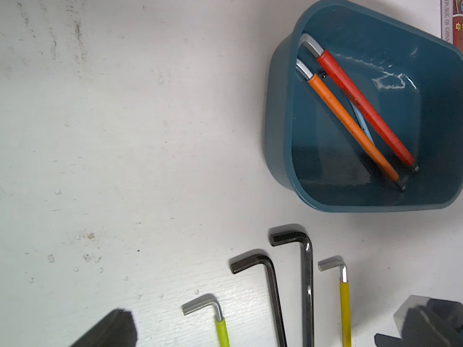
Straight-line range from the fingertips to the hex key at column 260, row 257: 0.19 m.
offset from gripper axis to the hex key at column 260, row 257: Left by 0.01 m; down by 0.12 m.
